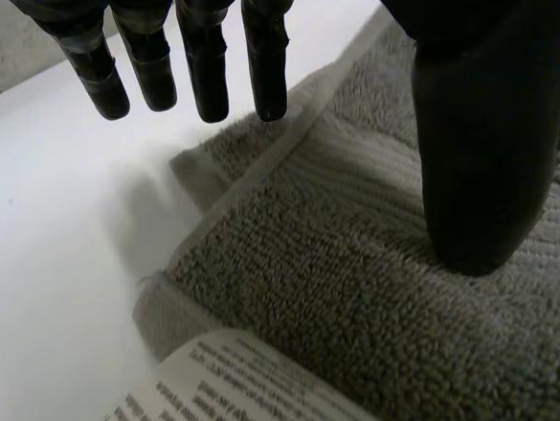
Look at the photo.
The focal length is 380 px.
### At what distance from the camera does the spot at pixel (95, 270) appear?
Around 0.150 m

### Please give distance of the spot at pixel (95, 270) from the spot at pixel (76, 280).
Around 0.008 m

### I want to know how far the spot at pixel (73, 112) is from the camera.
Around 0.304 m

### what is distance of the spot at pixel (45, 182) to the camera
Around 0.220 m

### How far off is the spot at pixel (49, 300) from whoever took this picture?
Around 0.145 m

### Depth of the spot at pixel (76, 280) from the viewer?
Around 0.149 m

